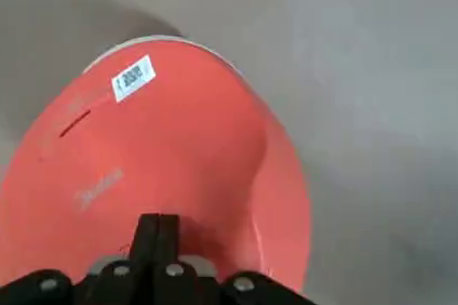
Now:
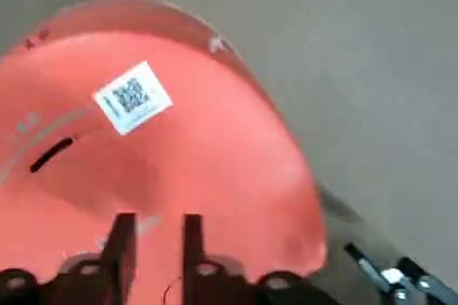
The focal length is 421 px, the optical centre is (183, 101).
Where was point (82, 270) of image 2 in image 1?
on the gripper
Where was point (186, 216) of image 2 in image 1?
on the gripper
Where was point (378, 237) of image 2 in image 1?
[355, 206]
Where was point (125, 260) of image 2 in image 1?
on the gripper
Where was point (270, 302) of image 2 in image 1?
on the gripper
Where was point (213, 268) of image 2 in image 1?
on the gripper
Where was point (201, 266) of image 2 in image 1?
on the gripper
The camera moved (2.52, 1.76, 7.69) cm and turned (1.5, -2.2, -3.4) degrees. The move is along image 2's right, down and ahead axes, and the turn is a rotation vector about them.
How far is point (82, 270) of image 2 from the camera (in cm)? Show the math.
Same point in image 1: it moves with the camera, so can't triangulate
Depth by eye ~ 10.9 cm
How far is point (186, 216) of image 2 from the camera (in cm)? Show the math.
Same point in image 1: it moves with the camera, so can't triangulate
Depth by eye ~ 14.7 cm
